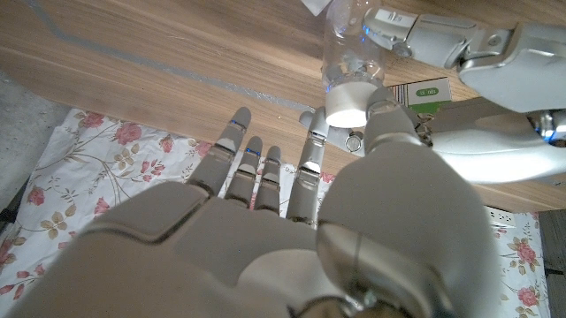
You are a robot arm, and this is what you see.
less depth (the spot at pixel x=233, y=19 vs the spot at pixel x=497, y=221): The spot at pixel x=233, y=19.
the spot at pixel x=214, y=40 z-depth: 10.6 inches.
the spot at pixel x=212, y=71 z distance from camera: 12.5 inches.
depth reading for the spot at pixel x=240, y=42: 10.4 inches.
